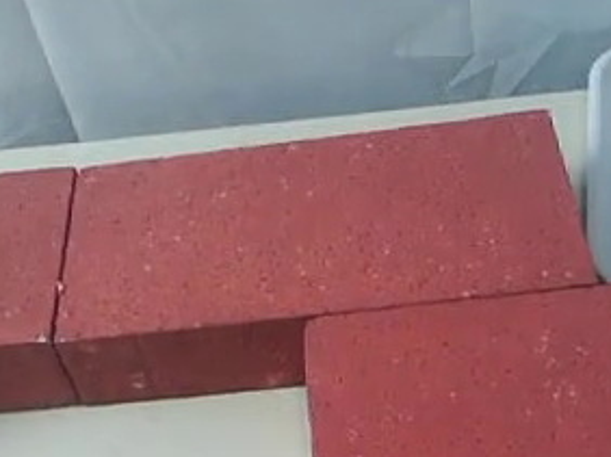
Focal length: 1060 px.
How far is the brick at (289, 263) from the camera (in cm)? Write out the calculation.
Actual span: about 23.1 cm
Edges: (66, 292), (579, 227)
Apparent span = sqrt((579 - 66)^2 + (292 - 227)^2) = 517 px
Depth = focal length * actual span / apparent span = 1060 * 23.1 / 517 = 47.4 cm
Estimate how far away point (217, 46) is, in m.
0.622
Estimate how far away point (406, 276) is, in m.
0.465
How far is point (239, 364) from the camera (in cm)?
48.5
